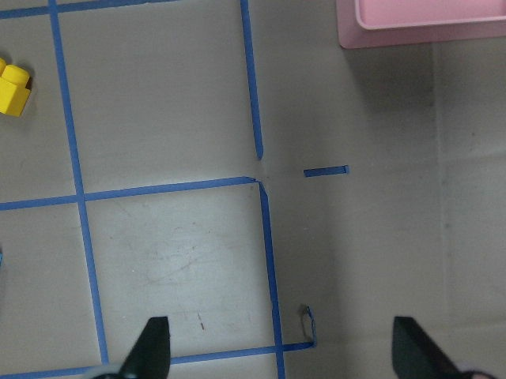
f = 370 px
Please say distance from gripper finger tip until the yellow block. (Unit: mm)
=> ~449 mm.
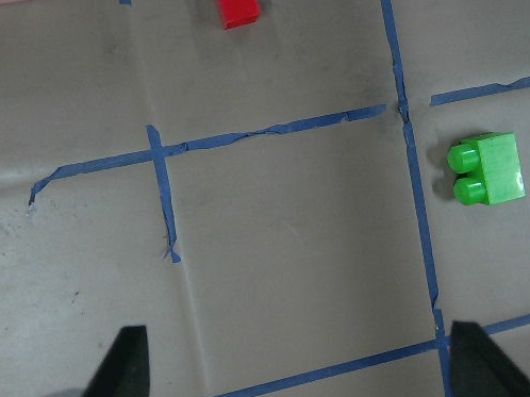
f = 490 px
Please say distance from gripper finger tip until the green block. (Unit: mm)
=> ~362 mm.
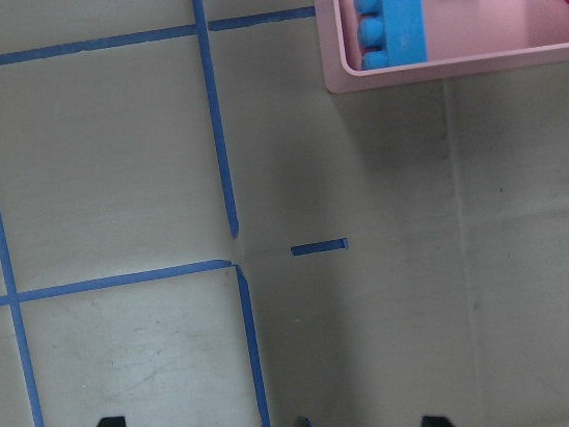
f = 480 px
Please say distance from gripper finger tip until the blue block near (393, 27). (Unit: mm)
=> ~423 mm.
